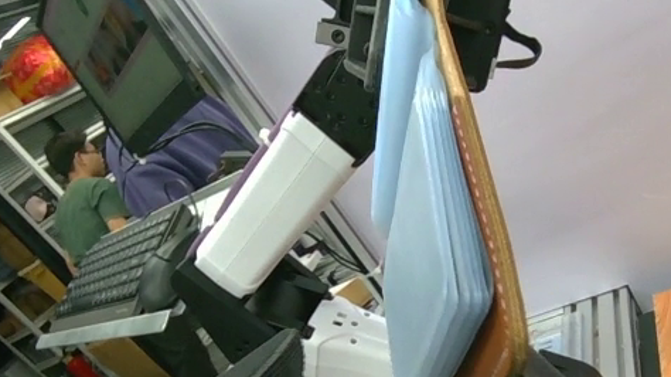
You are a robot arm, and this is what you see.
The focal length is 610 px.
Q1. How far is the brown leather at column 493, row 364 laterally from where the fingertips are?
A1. right: 0.019 m

